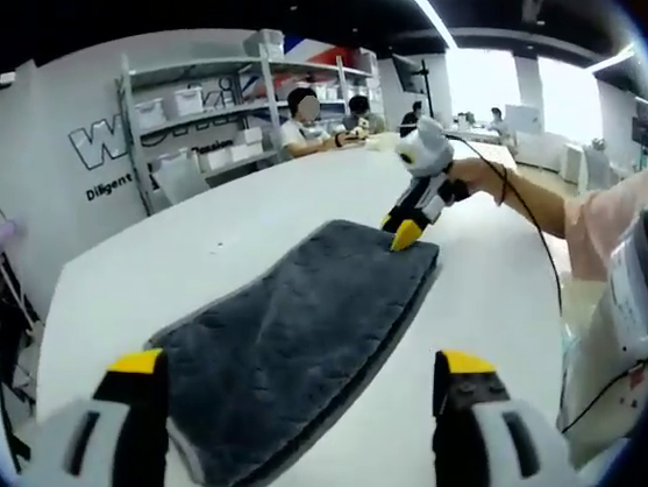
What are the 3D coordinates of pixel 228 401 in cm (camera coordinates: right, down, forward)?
(-7.3, 12.4, 15.1)

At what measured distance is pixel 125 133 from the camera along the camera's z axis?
160.4 cm

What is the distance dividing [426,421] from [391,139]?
147.5 cm

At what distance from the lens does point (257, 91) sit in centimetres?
266.9

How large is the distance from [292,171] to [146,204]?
1.940 m

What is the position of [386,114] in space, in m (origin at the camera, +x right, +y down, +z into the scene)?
(1.581, -3.145, 5.277)

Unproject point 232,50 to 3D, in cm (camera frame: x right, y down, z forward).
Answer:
(-116.3, -253.2, 228.7)

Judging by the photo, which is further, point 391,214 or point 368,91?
point 368,91

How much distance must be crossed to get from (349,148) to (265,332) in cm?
142.4

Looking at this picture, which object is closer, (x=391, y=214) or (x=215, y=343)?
(x=215, y=343)

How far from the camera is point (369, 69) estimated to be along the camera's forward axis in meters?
4.279

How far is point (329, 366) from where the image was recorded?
18.1cm

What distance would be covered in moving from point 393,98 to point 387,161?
5300 millimetres

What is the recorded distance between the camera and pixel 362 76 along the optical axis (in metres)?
4.155

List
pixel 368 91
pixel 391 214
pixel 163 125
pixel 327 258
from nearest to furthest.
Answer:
pixel 327 258 → pixel 391 214 → pixel 163 125 → pixel 368 91

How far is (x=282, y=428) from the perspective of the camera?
0.136 meters

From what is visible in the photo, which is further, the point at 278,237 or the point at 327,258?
the point at 278,237

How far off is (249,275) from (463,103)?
6.066m

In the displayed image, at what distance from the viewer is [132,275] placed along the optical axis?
0.401 meters

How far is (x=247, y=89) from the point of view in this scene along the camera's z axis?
2615mm

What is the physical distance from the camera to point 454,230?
0.404 m

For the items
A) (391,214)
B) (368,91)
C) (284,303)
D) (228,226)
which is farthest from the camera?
(368,91)

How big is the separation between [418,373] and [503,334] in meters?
0.109
